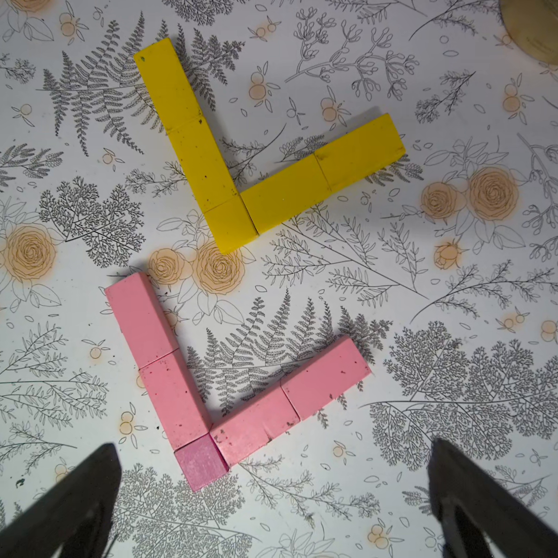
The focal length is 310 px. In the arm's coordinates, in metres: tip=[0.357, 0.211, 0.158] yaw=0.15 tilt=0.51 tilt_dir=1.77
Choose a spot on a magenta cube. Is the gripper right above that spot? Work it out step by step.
Magenta cube: at (202, 461)
Spot straight below the gripper: (277, 361)
Error right in the image ≈ -0.054 m
Error up in the image ≈ -0.066 m
Image right, in the arm's axes = (cos(yaw), sin(yaw)) = (cos(0.15), sin(0.15)) = (0.989, 0.149)
Image up, in the arm's axes = (-sin(yaw), cos(yaw)) = (-0.149, 0.989)
Move = error right × image right + error up × image up = -0.054 × (0.989, 0.149) + (-0.066) × (-0.149, 0.989) = (-0.044, -0.073) m
Goal = tip + move = (0.357, 0.211) + (-0.044, -0.073) = (0.313, 0.138) m
Distance to move = √((-0.044)² + (-0.073)²) = 0.085 m
Lined up (within 0.02 m)? 0.085 ≥ 0.02, so no
